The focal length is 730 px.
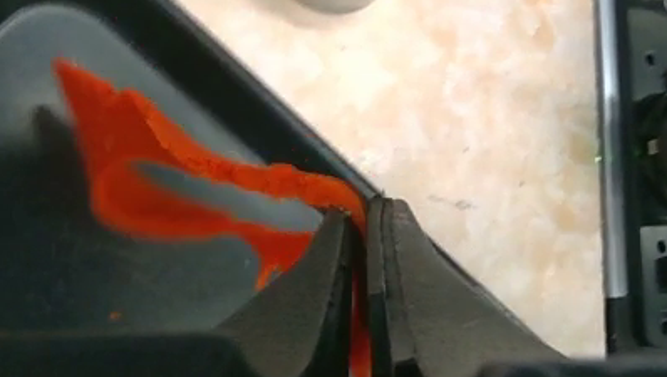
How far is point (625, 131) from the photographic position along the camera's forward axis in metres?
0.373

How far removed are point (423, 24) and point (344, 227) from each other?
8.96 inches

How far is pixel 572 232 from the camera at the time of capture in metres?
0.358

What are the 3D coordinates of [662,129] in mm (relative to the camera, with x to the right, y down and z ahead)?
(168, -30, 360)

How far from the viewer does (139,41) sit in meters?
0.275

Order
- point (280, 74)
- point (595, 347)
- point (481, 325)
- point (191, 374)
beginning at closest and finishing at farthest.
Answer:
point (191, 374)
point (481, 325)
point (280, 74)
point (595, 347)

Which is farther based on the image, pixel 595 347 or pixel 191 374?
pixel 595 347

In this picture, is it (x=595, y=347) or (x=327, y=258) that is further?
(x=595, y=347)

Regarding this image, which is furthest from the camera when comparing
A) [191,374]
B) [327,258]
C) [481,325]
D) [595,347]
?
[595,347]

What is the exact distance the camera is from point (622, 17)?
38.3 centimetres

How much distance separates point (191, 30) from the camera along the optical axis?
0.262 meters

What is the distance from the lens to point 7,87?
25.7 centimetres

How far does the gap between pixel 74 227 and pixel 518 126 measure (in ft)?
0.681

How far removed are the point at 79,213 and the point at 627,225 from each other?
26.3 centimetres

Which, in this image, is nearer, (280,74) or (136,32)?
(136,32)

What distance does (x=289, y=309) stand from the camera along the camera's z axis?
3.61 inches

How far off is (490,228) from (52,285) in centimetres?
18.7

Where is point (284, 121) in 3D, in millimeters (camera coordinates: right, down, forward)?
(-18, -26, 274)

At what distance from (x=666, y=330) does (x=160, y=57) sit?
277 mm

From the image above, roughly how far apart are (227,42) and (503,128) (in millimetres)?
140

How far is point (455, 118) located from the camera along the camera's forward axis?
336 mm

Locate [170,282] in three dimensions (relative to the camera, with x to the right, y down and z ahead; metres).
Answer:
(-0.060, 0.034, 0.273)

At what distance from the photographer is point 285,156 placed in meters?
0.287
